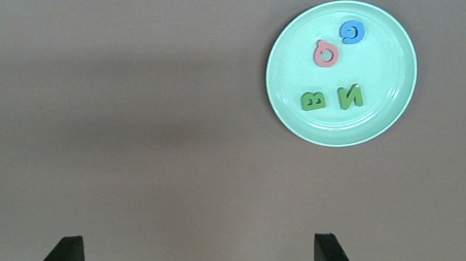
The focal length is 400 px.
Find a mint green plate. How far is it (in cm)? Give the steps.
Location: (343, 63)
Edges: (266, 73), (416, 73)
Span in pixels = 416 - 266 = 150 px
Actual span ≈ 19.7 cm
Distance = focal length * actual span / span in pixels = 400 * 19.7 / 150 = 52.5 cm
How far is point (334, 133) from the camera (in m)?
0.556
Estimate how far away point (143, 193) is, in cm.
60.8
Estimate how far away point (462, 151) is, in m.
0.566
